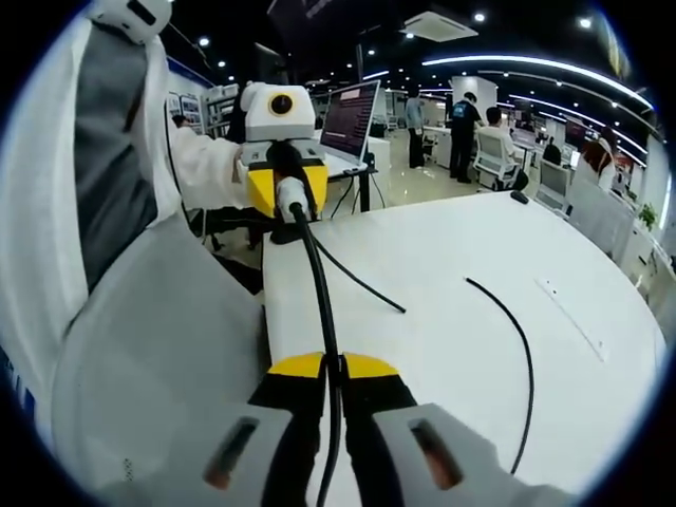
### What distance is the surface at x=458, y=317 from the camera at, in cm? Return JSON.
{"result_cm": 33}

### I'd like the distance from the camera to the surface at x=442, y=176. I need it in cm. Return JSON.
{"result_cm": 330}

### Which has more distance from the camera: the surface at x=325, y=246 or the gland at x=289, y=199? Return JSON.
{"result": "surface at x=325, y=246"}

### farther from camera: the surface at x=361, y=387 or the surface at x=420, y=183? Return JSON.
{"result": "surface at x=420, y=183"}

### I'd like to know the distance between the gland at x=289, y=199 and the surface at x=237, y=315. I need it in cm. Return JSON.
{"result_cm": 25}

### What depth does the camera see the surface at x=482, y=135 at, in cm? Return JSON.
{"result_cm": 205}

